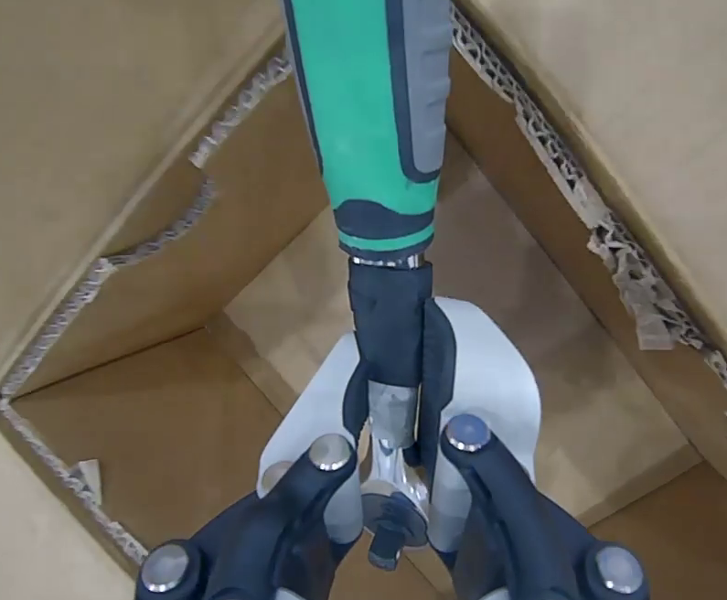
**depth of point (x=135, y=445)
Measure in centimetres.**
23.8 centimeters, roughly.

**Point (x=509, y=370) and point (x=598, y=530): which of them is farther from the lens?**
It's point (x=598, y=530).

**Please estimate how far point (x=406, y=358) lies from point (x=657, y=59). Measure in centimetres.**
roughly 10.2 centimeters

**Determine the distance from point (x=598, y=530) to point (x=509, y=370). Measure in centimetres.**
~27.0 centimeters

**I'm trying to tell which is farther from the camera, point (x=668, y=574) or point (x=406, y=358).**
I'd go with point (x=668, y=574).

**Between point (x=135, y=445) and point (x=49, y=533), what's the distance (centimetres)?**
Best guess: 5.2 centimeters.

